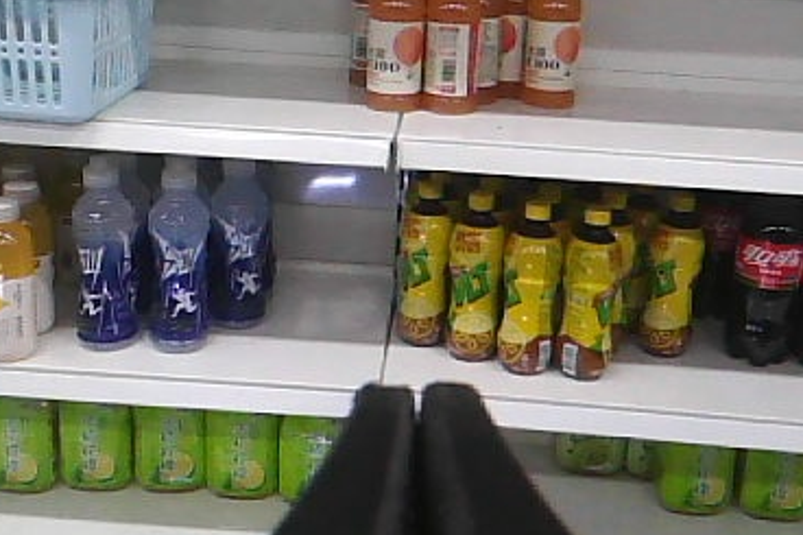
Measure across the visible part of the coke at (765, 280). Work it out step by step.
Physical span ≈ 7.2 cm
Opposite edges: (734, 276), (797, 285)
Span in the image = √((797 − 734)² + (285 − 276)²) = 64 px
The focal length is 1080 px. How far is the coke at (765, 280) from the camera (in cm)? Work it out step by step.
Distance from the camera = focal length × physical span ÷ span in the image = 1080 × 7.2 ÷ 64 = 121.5 cm
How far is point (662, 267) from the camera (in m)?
1.29
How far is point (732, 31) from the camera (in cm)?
141.5
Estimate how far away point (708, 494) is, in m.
1.42
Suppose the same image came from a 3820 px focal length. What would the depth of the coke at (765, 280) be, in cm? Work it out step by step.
Distance from the camera = focal length × physical span ÷ span in the image = 3820 × 7.2 ÷ 64 = 429.8 cm
